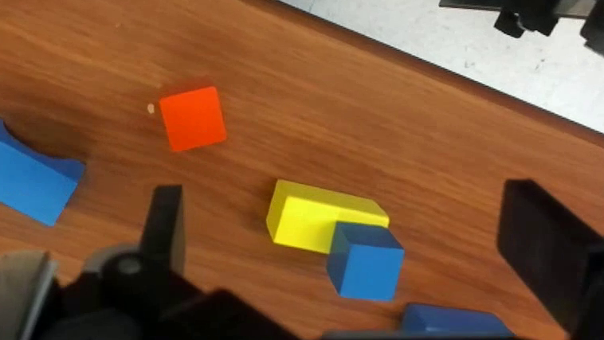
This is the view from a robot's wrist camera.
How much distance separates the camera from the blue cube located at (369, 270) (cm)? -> Roughly 29.7 cm.
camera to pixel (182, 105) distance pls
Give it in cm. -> Roughly 28.0 cm.
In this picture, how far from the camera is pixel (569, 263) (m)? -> Roughly 0.137 m.
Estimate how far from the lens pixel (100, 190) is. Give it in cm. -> Roughly 32.0 cm.
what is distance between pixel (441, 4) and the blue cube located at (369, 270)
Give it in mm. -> Roughly 362 mm.
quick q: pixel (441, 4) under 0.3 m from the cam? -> No.
